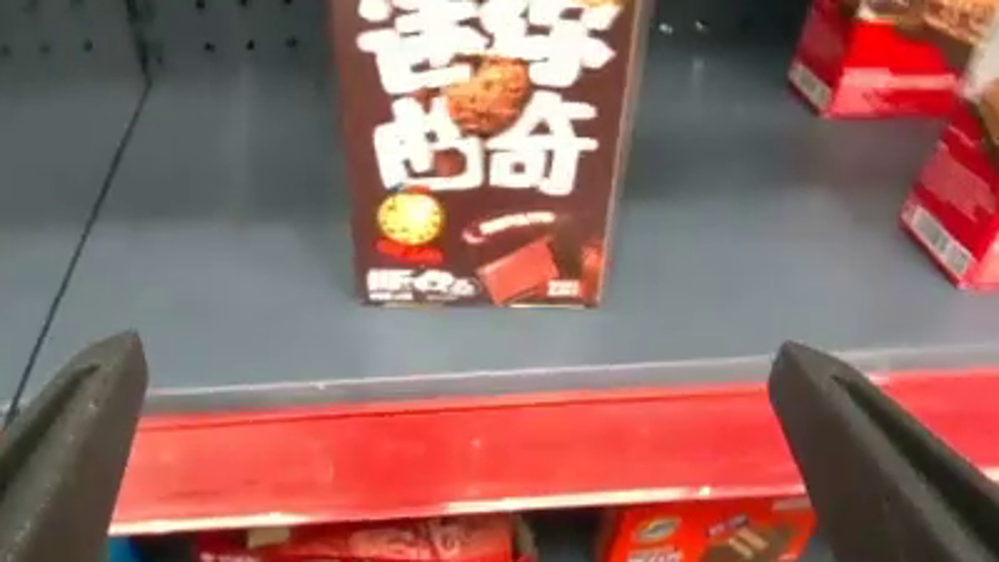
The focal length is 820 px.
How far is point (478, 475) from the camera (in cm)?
27.5
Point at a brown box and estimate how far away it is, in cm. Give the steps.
Location: (483, 111)
Edges: (343, 122), (630, 122)
Size in pixels = 630 - 343 = 287 px
True size ≈ 9.0 cm
Depth = focal length * true size / size in pixels = 820 * 9.0 / 287 = 25.7 cm
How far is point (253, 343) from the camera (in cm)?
29.3
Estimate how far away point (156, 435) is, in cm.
27.0
